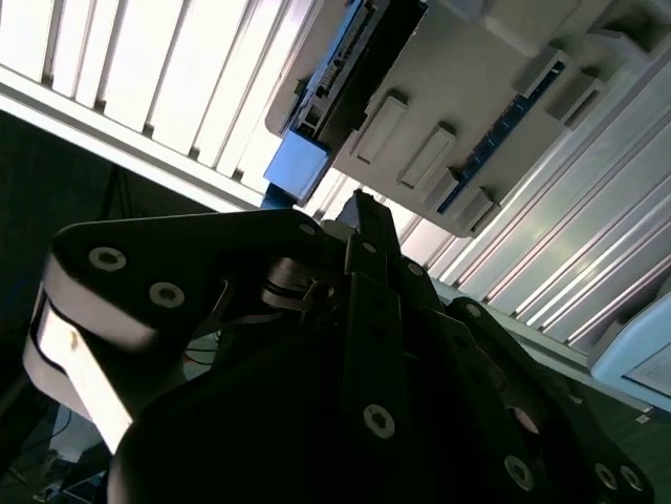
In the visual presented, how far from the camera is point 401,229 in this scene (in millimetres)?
386

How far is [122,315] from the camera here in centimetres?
7.0

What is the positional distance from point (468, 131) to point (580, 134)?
9.3 centimetres

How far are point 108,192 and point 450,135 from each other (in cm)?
106.3

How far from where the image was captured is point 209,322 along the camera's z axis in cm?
10.2

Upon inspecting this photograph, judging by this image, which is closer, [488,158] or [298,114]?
[298,114]

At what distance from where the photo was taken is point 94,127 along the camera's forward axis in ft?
1.120

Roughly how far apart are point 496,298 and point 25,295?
66.09 inches

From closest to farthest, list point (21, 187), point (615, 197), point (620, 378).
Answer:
1. point (615, 197)
2. point (620, 378)
3. point (21, 187)

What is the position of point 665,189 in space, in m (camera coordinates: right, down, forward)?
(0.287, -0.051, 0.356)

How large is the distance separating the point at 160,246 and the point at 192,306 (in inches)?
0.73

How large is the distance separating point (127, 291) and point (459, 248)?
0.357m

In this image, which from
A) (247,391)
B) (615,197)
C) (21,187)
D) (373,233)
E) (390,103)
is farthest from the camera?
(21,187)

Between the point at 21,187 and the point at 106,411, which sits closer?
the point at 106,411

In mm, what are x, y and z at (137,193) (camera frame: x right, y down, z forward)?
(-591, -165, 1245)

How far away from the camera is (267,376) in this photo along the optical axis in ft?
0.245

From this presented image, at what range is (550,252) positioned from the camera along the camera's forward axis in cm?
39.5

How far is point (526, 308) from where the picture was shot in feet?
1.423

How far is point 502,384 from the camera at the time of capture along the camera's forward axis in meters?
0.108

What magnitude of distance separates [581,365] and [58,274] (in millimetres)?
549

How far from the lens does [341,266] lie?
12.1cm

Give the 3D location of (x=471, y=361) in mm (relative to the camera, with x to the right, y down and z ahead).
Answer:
(30, 25, 91)

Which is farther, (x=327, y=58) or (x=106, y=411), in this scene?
(x=327, y=58)
